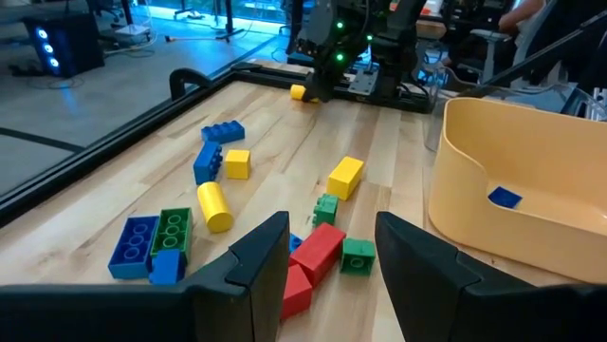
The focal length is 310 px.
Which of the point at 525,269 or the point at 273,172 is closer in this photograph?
the point at 525,269

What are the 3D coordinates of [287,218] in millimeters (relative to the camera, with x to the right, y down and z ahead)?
(-6, 15, 100)

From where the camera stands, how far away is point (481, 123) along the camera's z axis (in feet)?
1.401

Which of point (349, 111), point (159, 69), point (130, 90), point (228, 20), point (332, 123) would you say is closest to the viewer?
point (332, 123)

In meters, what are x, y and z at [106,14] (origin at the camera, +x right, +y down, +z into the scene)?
(-2.655, -2.115, 4.043)

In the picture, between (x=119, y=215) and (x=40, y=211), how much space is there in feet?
0.294

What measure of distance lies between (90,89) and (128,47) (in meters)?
1.524

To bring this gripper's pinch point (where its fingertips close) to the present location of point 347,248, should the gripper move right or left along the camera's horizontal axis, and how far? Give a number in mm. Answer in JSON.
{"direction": "right", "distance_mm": 31}

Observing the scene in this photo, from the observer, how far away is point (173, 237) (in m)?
0.311

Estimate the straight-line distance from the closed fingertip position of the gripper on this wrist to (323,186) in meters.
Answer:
0.327

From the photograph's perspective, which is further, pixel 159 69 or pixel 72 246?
pixel 159 69

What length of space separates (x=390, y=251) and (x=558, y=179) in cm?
46.1

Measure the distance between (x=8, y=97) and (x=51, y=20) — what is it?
0.853 metres

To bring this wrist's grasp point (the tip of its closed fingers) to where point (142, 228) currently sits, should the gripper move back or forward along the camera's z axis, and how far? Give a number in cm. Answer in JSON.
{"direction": "forward", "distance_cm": 21.1}

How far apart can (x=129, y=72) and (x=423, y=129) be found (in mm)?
3595

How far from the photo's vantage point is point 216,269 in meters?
0.065

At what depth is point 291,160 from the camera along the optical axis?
48.6 cm

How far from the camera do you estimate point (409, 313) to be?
0.263 ft

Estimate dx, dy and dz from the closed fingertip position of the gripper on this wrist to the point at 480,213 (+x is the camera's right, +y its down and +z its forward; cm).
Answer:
(17.1, 2.2, 20.7)

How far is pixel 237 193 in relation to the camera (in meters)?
0.410

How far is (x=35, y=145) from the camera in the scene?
203.2 centimetres

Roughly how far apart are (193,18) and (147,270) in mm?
5702

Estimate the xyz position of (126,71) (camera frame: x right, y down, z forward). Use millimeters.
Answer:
(-1963, -1115, 3329)

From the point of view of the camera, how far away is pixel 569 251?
0.985 ft

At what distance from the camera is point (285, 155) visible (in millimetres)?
495

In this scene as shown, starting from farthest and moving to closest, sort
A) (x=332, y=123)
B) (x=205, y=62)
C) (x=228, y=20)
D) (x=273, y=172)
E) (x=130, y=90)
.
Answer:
1. (x=228, y=20)
2. (x=205, y=62)
3. (x=130, y=90)
4. (x=332, y=123)
5. (x=273, y=172)
